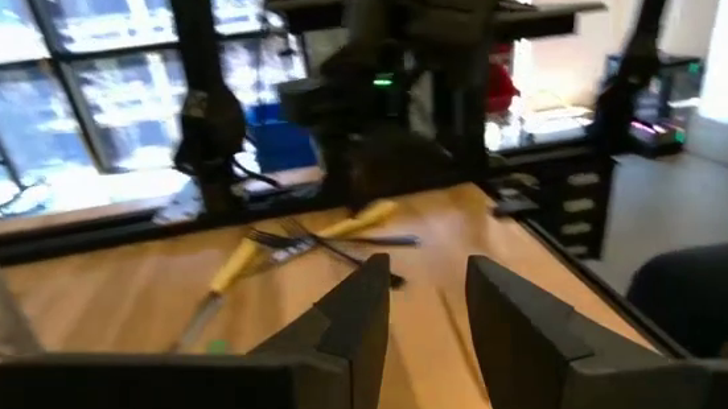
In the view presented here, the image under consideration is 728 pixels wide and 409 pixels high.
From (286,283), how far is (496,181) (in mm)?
351

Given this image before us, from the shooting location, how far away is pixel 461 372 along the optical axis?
12.54 inches

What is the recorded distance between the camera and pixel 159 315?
433 millimetres

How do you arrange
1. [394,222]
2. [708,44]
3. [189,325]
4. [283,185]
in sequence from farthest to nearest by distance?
[708,44], [283,185], [394,222], [189,325]

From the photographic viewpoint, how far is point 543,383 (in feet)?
0.202

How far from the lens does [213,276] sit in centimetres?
48.7

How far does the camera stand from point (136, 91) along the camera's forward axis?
2.906 m

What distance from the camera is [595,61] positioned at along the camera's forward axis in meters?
2.718

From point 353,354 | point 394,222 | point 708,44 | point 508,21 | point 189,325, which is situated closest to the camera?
point 353,354

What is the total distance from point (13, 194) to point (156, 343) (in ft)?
10.686

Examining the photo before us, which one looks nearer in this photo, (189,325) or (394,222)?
(189,325)

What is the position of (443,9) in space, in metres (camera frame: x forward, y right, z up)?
(0.349, 0.066, 0.161)

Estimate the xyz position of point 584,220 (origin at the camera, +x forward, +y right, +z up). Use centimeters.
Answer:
(68.2, 36.3, -2.7)

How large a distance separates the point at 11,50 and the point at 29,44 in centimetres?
10.6

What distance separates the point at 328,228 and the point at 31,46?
9.948 ft

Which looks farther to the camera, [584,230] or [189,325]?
[584,230]

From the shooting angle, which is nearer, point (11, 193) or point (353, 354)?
point (353, 354)

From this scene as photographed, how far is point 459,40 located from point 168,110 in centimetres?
305.1

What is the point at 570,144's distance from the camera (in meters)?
0.681

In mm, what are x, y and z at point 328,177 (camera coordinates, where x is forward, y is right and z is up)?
(597, -48, 38)

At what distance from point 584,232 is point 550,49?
7.639 feet

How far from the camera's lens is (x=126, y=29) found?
9.036 ft

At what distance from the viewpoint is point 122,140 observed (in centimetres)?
300.0
